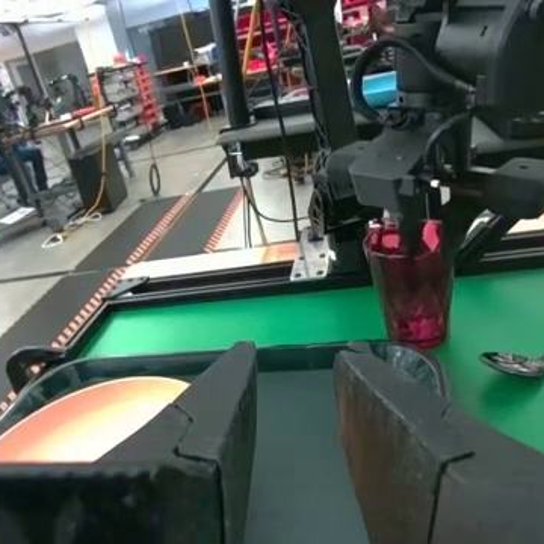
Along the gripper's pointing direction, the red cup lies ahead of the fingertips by 32.2cm.
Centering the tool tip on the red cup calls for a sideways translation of 13.7cm to the right.
